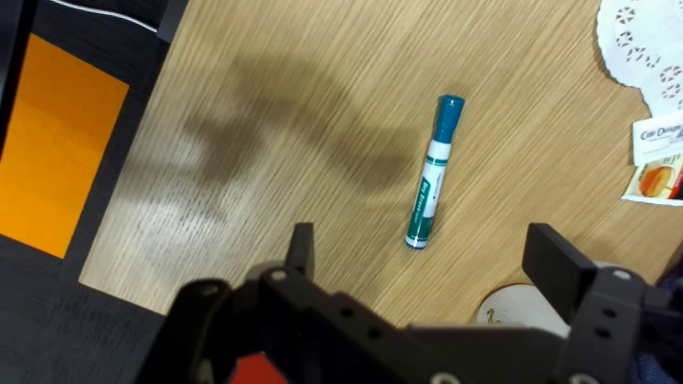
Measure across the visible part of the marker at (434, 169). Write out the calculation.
Real size ≈ 12.9 cm
Edge pixels: (415, 248), (453, 95)
Size in the image = √((453 - 415)² + (248 - 95)²) = 158 px
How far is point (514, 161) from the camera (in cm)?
32.5
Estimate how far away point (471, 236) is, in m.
0.353
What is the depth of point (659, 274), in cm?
38.3
